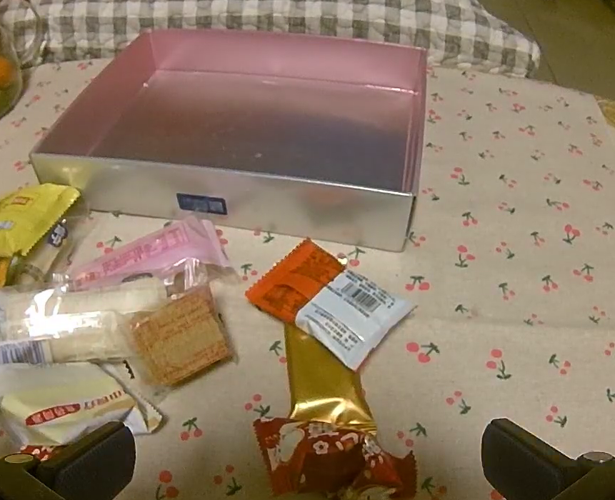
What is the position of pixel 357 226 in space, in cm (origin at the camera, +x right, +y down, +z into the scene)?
(2.9, -1.4, 31.0)

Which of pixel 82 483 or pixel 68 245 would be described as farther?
pixel 68 245

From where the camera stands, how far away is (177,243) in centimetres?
28.5

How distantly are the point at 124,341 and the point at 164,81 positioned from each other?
0.978ft

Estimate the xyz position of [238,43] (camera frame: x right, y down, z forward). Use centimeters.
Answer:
(-6.1, -18.5, 44.9)

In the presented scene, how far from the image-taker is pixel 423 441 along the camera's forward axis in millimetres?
237

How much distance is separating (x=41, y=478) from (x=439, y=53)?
19.84 inches

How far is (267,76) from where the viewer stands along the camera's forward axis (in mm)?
465

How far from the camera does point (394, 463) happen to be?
0.227 meters

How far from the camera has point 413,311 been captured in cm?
29.0

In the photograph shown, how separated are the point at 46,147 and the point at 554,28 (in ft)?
5.203

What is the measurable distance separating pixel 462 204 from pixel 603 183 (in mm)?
134

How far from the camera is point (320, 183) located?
0.960ft

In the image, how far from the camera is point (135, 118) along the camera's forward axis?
0.425 metres

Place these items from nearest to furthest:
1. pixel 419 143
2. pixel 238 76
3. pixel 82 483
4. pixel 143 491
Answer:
pixel 82 483, pixel 143 491, pixel 419 143, pixel 238 76

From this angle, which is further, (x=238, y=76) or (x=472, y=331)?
(x=238, y=76)

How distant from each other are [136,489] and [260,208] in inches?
6.79

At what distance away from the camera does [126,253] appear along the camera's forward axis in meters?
0.285

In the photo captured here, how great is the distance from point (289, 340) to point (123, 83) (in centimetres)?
28.8

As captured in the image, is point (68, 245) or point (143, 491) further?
point (68, 245)

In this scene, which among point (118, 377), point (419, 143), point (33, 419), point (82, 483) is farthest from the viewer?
point (419, 143)

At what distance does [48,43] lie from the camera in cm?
49.8

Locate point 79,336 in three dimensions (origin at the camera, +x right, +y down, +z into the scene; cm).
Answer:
(-11.3, 4.1, 24.4)
